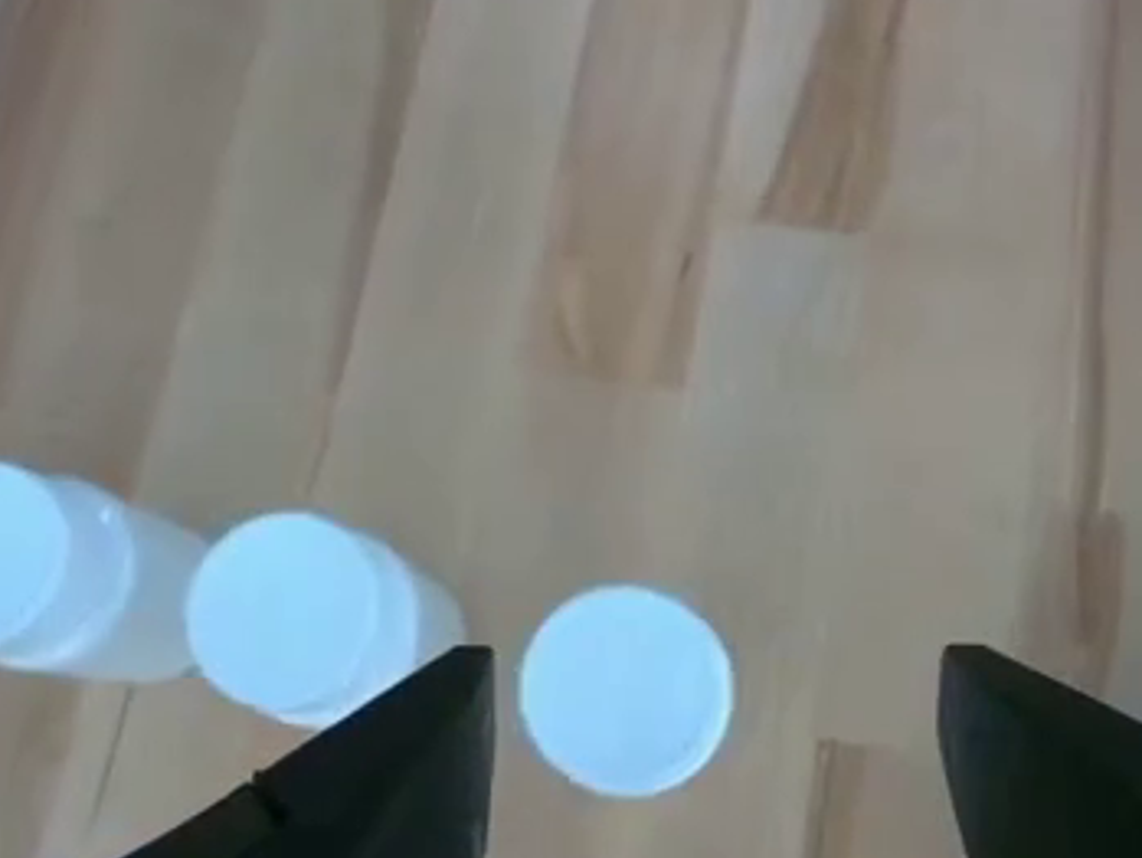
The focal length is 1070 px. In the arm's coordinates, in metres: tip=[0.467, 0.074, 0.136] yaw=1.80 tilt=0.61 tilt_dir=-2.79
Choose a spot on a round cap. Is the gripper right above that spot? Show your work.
Round cap: pixel (629, 672)
Going straight down, the gripper lands at: (741, 751)
Error right in the picture ≈ -0.020 m
Error up in the picture ≈ 0.011 m
Picture right, in the arm's axes = (cos(yaw), sin(yaw)) = (cos(1.80), sin(1.80)) = (-0.227, 0.974)
Picture up, in the arm's axes = (-sin(yaw), cos(yaw)) = (-0.974, -0.227)
Move = error right × picture right + error up × picture up = -0.020 × (-0.227, 0.974) + 0.011 × (-0.974, -0.227) = (-0.006, -0.022) m
Goal = tip + move = (0.467, 0.074) + (-0.006, -0.022) = (0.461, 0.052) m
Distance to move = √((-0.006)² + (-0.022)²) = 0.023 m
Lined up (within 0.02 m)? 0.023 ≥ 0.02, so no
